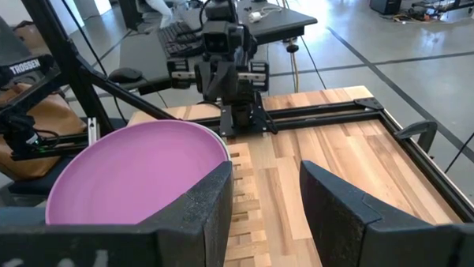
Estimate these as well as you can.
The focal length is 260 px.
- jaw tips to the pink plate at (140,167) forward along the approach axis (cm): 19.4
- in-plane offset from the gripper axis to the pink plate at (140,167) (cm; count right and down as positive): -14.6, 11.1
